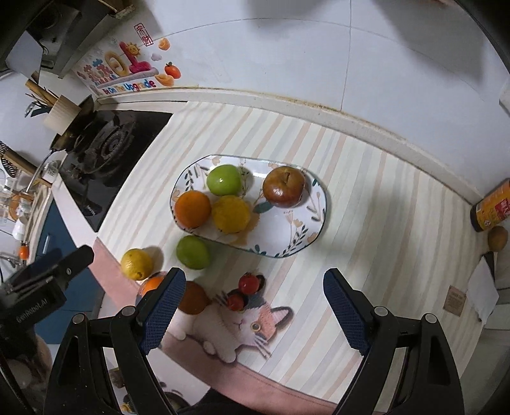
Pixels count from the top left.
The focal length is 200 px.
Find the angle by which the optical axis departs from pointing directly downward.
~24 deg

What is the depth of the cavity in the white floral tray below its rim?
~2.1 centimeters

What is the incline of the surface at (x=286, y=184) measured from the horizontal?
~9 deg

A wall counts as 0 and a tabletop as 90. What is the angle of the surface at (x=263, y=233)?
~81 deg

